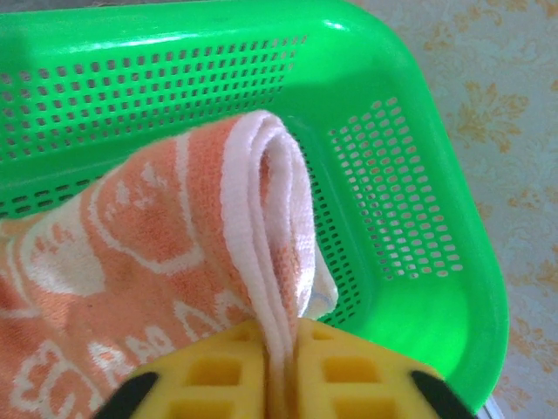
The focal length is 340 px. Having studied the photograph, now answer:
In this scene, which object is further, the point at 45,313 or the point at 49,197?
the point at 49,197

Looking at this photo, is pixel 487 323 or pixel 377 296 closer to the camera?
pixel 487 323

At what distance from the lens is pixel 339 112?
26.4 cm

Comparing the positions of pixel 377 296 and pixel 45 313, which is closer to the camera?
pixel 45 313

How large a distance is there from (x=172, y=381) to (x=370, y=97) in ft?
0.73

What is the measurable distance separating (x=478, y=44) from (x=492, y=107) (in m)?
0.04

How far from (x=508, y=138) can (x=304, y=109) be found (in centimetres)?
15.3

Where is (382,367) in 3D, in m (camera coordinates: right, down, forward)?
(0.019, 0.031, 0.066)

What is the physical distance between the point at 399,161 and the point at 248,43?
0.13 m

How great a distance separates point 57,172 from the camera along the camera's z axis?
211 mm

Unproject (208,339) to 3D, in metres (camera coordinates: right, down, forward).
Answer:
(-0.017, 0.030, 0.078)

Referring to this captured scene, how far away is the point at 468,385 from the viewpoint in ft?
0.67

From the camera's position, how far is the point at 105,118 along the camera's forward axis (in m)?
0.20

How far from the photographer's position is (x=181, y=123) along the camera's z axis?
0.24m

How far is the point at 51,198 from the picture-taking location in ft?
0.69

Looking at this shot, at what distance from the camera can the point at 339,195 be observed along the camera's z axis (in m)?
0.29

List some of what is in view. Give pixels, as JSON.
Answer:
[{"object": "green mesh basket", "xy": [418, 218]}, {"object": "patterned orange towel", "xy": [131, 253]}]

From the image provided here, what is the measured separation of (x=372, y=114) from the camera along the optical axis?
0.25 m
